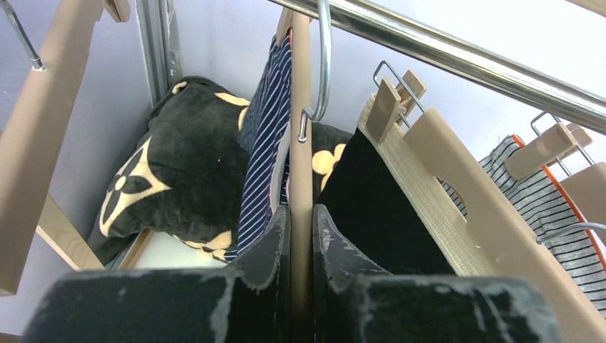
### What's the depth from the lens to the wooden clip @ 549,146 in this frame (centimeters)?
22.8

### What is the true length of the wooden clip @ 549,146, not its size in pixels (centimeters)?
5.3

